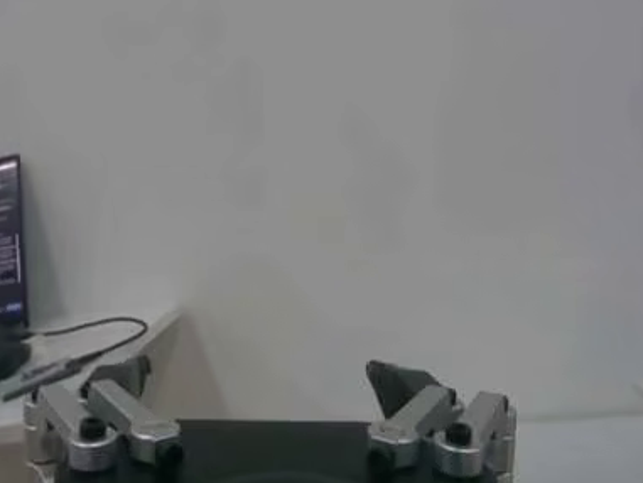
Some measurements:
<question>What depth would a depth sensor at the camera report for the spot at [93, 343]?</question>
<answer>Looks like 613 millimeters.</answer>
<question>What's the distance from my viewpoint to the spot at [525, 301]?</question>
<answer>The depth is 718 millimeters.</answer>
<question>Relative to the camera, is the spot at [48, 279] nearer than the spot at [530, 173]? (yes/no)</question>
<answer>no</answer>
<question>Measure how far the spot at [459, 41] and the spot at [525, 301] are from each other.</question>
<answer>I'd say 325 millimeters.</answer>
